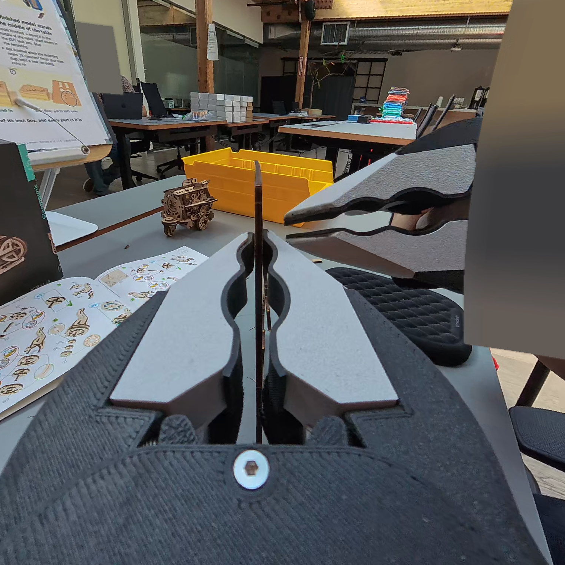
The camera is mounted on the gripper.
Tell which is farther away: the spot at pixel (70, 155) or the spot at pixel (415, 245).
The spot at pixel (70, 155)

How far off is the spot at pixel (394, 146) from the spot at pixel (415, 245) (cm)?
Roughly 171.9 centimeters

Quick one: depth of the spot at pixel (98, 106) (cm)?
Roughly 45.4 centimeters

The spot at pixel (318, 330) closer than 10 centimeters to the lens?
Yes

Give the depth of the spot at pixel (182, 172) relative to the camera. Measure in cm.
Roughly 393.2 centimeters

